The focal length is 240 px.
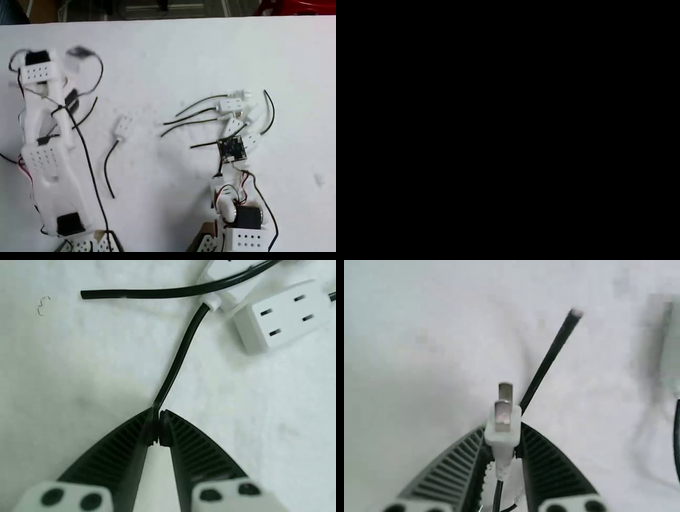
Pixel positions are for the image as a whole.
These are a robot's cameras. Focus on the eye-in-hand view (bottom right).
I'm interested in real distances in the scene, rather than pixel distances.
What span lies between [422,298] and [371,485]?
0.519 ft

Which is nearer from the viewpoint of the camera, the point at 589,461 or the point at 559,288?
the point at 559,288

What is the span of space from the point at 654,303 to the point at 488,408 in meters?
0.12

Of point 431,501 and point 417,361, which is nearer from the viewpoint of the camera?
point 431,501

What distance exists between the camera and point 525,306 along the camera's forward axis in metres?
0.13

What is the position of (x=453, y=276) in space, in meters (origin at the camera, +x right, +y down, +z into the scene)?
(-0.027, -0.053, 0.120)

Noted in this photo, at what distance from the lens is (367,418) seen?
0.538 ft

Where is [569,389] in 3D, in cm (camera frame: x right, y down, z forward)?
(4.0, 0.4, 15.2)

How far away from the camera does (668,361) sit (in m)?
0.14

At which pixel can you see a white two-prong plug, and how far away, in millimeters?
(502, 420), 108 millimeters

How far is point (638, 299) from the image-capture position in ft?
0.42

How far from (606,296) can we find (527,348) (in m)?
0.05

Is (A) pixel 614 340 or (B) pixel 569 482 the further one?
(A) pixel 614 340

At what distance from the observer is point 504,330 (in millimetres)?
136

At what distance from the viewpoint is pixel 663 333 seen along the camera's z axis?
0.14m

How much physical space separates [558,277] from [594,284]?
1.9cm

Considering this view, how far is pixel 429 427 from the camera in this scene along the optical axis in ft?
0.56

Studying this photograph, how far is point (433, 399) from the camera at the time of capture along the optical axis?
160 mm
